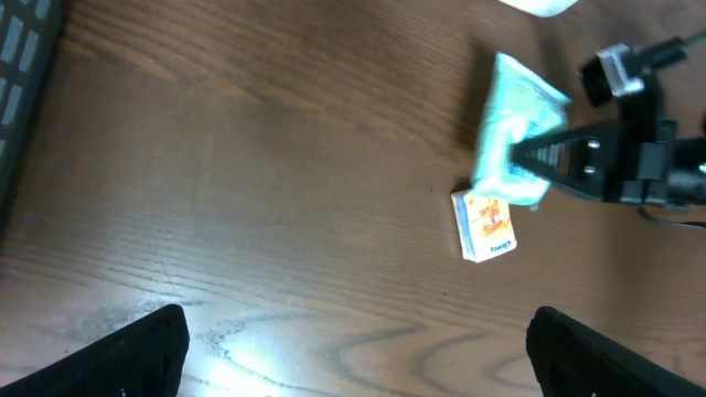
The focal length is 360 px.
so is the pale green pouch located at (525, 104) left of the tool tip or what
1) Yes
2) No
2
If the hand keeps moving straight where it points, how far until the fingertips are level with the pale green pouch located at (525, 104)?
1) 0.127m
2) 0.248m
2
